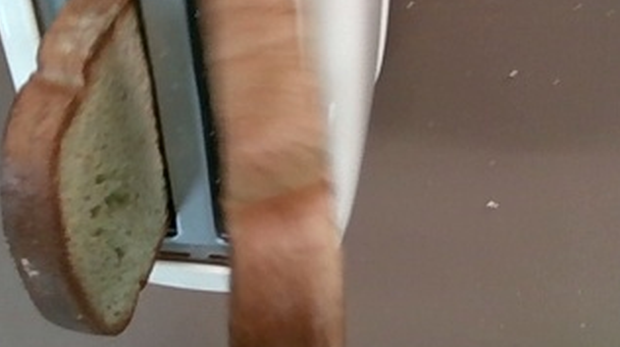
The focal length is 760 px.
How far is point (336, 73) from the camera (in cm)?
26.3
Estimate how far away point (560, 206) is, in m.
0.491
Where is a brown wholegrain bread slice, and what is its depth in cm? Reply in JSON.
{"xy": [275, 220], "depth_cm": 12.5}
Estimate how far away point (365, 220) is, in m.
0.517
